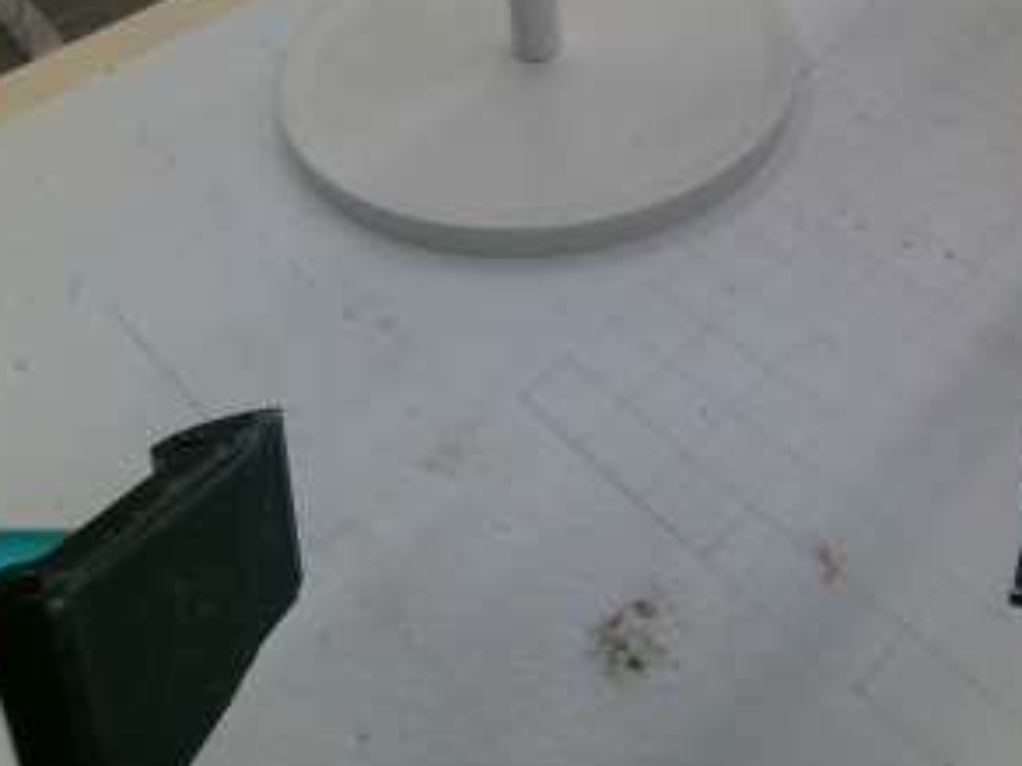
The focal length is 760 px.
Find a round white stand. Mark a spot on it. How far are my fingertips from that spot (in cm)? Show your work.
Where the fingertips would meet: at (646, 449), depth ≈ 11.4 cm
Round white stand: at (495, 155), depth ≈ 27.8 cm
Forward = object depth - fingertip depth = 27.8 - 11.4 = 16.4 cm
Right of the fingertips ≈ -4.1 cm
Down from the fingertips ≈ -9.7 cm
Total distance = sqrt(forward^2 + right^2 + down^2) = sqrt(16.4^2 + (-4.1)^2 + (-9.7)^2) = 19.5 cm
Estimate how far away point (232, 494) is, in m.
0.082
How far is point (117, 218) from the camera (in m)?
0.288
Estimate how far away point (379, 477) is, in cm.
22.1
